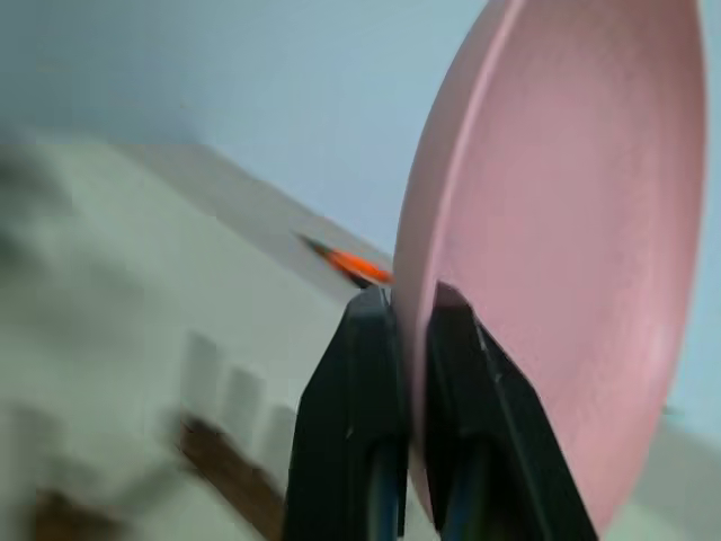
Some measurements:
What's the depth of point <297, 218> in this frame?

78.4 cm

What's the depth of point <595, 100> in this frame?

14.1 cm

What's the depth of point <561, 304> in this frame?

16.1 cm

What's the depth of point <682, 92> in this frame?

16.1 cm

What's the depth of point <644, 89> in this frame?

15.3 cm

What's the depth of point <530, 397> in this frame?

6.6 cm

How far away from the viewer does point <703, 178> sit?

18.1 cm

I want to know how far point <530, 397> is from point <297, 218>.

73.8 cm

